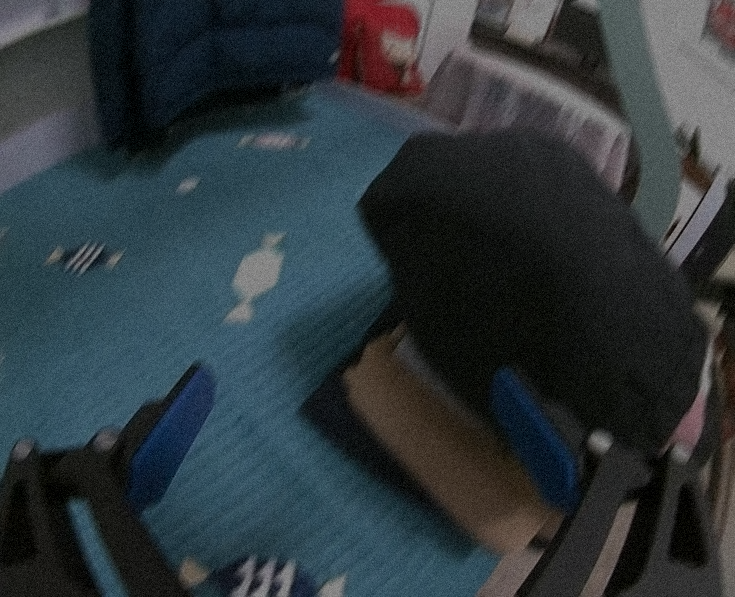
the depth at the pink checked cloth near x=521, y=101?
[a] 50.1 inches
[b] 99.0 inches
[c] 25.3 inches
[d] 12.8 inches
c
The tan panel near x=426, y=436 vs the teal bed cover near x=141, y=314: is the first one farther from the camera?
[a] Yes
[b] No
b
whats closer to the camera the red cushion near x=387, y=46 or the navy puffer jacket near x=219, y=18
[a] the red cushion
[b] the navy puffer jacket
b
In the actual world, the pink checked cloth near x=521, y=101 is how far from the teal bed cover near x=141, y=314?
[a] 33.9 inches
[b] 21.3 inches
a
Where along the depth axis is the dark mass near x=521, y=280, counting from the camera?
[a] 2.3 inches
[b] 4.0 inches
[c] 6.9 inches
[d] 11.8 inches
c
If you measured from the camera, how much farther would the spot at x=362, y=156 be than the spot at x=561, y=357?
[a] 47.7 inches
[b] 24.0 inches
b
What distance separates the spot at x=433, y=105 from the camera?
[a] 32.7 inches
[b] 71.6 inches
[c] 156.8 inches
a
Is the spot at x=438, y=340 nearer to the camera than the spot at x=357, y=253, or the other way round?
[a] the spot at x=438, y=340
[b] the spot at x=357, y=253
a
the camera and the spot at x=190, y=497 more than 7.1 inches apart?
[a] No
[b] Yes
b
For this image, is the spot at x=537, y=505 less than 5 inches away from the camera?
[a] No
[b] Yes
a
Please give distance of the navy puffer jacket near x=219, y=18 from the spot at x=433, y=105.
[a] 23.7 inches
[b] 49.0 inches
a
